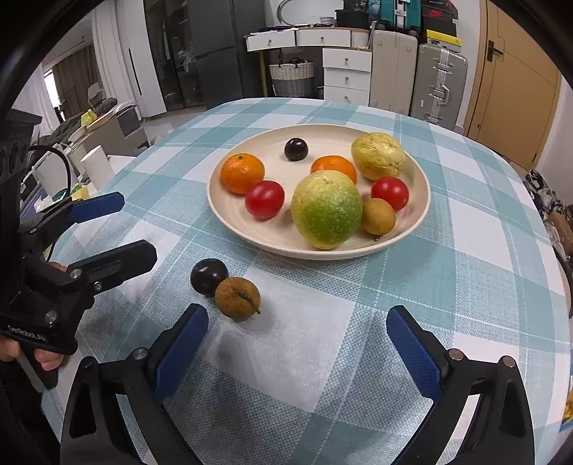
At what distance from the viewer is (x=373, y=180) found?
20.7 centimetres

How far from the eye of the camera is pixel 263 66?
1.525 meters

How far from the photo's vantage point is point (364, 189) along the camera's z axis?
210 millimetres

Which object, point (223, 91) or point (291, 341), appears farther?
point (223, 91)

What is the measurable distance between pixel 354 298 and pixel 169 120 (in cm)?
320.5

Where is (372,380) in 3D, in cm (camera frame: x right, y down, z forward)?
(4.6, 8.1, 11.0)

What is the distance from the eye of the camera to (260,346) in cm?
12.8

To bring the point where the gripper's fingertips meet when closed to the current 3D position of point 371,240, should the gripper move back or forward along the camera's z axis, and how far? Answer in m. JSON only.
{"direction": "forward", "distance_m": 0.036}

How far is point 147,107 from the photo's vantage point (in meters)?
2.263

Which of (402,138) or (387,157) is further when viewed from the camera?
(402,138)

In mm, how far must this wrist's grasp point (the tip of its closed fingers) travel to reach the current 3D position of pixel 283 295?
23

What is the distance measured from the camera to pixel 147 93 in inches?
80.32

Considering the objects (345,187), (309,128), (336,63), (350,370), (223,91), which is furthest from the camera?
(223,91)

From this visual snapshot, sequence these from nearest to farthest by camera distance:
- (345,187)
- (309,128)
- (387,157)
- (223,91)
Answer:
(345,187) → (387,157) → (309,128) → (223,91)

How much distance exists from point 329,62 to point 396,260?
1.860 meters

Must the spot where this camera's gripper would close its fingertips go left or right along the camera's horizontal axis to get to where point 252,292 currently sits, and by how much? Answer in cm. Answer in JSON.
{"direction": "left", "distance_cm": 2.8}

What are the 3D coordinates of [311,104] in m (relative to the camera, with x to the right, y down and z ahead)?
(0.031, -0.314, 0.411)

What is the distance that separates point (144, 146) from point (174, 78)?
1341mm

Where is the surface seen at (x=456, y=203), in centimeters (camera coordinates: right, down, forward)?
(18.4, -5.1, 20.2)

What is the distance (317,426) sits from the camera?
95mm

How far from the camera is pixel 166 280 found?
0.525 feet

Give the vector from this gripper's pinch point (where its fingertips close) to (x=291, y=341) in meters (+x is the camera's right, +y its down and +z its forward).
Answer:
(-0.005, 0.023, 0.000)

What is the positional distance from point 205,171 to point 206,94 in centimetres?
231.4

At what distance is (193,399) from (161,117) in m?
3.651

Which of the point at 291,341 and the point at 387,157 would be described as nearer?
the point at 291,341

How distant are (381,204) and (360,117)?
0.984ft

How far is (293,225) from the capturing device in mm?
184
